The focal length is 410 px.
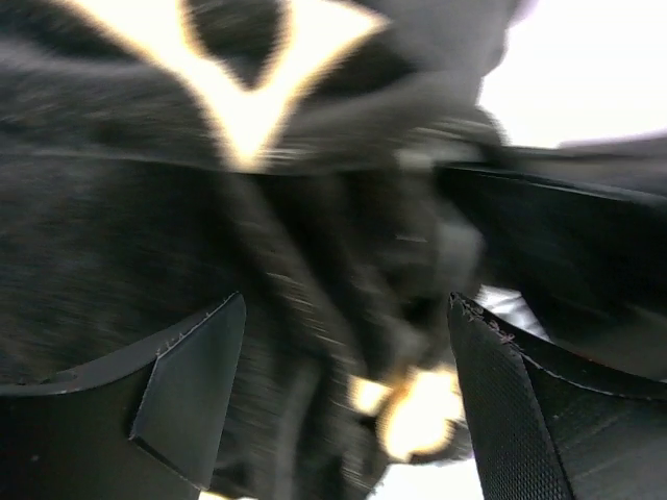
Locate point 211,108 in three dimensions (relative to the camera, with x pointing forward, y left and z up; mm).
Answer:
(117, 37, 41)

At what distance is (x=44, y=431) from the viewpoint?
53mm

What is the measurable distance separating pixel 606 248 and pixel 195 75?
0.128 m

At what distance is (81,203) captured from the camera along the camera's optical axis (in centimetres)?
12.6

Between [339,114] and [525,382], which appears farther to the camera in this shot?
[339,114]

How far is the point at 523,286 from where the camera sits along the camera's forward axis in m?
0.148

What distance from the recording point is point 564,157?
0.129 metres

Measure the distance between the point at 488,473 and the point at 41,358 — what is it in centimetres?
14.1

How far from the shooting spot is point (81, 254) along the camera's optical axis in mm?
130

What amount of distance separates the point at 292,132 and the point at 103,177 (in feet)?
0.196

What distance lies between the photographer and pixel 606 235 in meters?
0.114

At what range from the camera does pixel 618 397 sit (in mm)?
60

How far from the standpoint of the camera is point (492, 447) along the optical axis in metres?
0.099

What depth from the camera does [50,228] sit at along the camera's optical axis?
127mm

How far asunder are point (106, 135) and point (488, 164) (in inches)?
4.84

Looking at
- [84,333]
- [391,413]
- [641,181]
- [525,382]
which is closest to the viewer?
[525,382]

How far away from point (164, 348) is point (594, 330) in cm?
12.5

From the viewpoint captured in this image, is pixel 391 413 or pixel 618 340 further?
pixel 391 413

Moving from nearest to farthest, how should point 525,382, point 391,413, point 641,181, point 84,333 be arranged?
point 525,382, point 641,181, point 84,333, point 391,413

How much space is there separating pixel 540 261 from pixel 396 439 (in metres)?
0.143

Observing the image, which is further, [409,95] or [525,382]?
[409,95]

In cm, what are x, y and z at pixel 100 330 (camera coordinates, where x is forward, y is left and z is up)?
(13.7, 8.1, -2.7)

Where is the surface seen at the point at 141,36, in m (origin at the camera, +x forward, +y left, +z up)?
(0.117, 0.058, 0.062)
